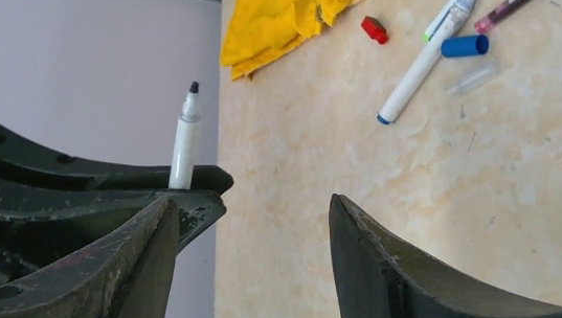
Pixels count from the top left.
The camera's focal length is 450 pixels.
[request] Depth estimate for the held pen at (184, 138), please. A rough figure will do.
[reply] 18 cm
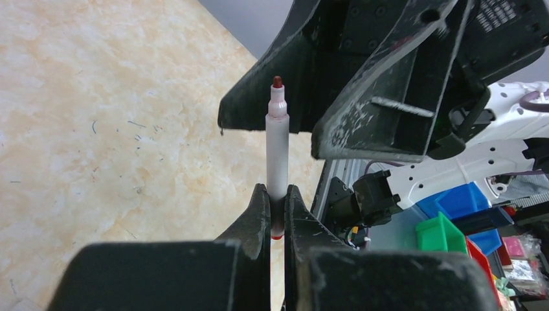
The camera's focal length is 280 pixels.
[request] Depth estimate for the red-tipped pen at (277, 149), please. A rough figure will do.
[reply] 11 cm
